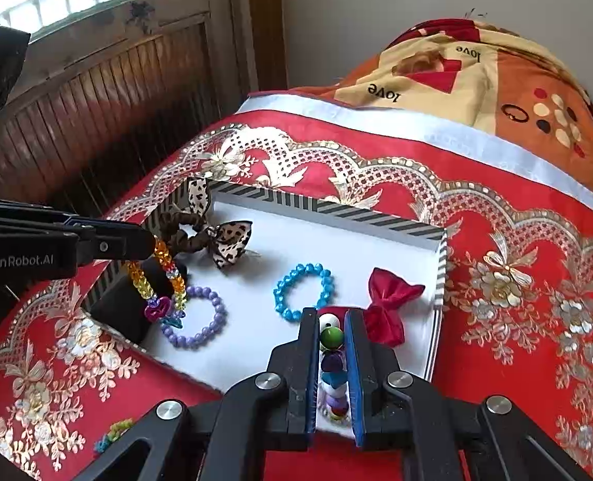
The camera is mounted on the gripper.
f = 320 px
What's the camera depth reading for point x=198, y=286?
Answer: 31.3 cm
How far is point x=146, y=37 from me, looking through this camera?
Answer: 46.4 cm
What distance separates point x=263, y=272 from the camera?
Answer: 33.1 cm
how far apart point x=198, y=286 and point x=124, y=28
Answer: 48.2 cm
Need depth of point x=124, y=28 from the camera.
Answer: 41.4 cm
